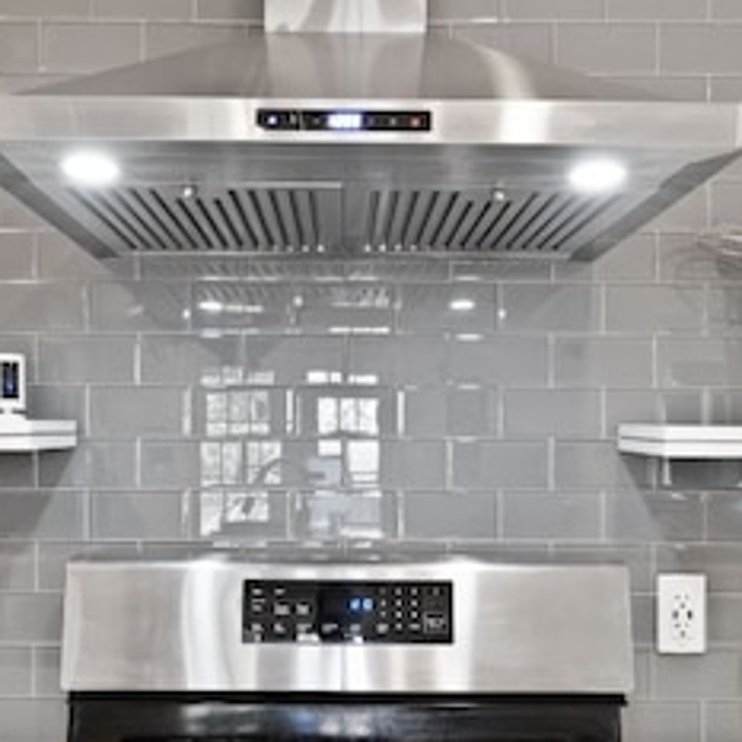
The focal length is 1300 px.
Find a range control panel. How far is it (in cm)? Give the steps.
Position in the image: (348, 613)
Edges: (243, 613), (453, 613)
Apparent size = 453 - 243 = 210 px
Real size: about 28.4 cm
Depth = focal length * real size / apparent size = 1300 * 28.4 / 210 = 175.8 cm
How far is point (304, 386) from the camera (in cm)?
185.4
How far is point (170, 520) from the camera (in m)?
1.86
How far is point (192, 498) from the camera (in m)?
1.86
